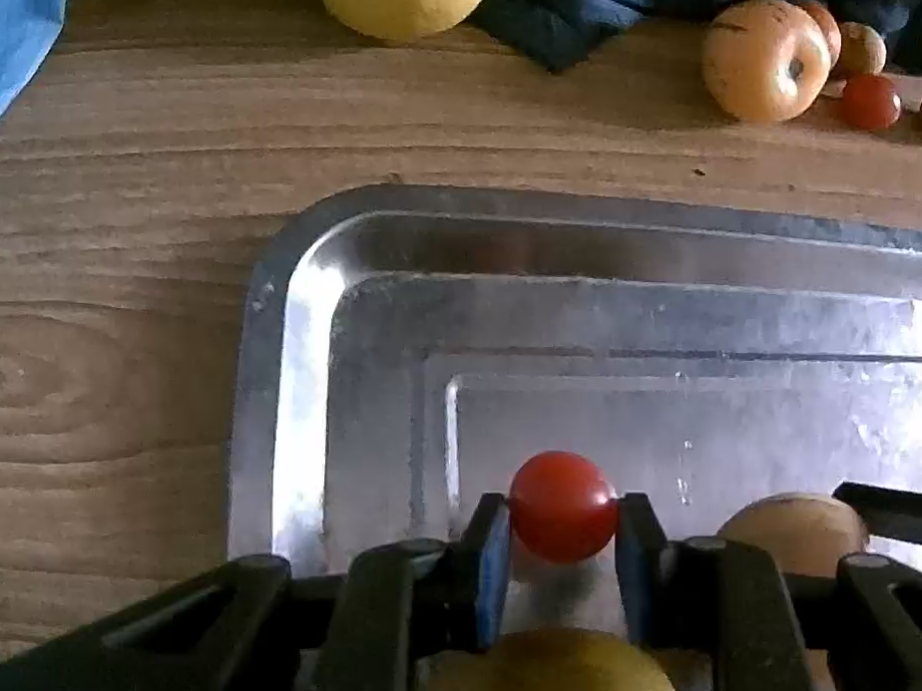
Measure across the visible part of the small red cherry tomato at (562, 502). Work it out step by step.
Physical size ≈ 2.5 cm
Edge pixels: (562, 452), (562, 562)
Size in the image = 562 − 452 = 110 px
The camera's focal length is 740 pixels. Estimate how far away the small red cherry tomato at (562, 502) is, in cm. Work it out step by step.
Depth = focal length × physical size ÷ size in the image = 740 × 2.5 ÷ 110 = 16.8 cm
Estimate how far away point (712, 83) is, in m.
0.247
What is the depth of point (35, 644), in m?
0.138
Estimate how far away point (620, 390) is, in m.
0.206
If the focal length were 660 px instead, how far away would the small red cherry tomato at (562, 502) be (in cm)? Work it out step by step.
Depth = focal length × physical size ÷ size in the image = 660 × 2.5 ÷ 110 = 15.0 cm
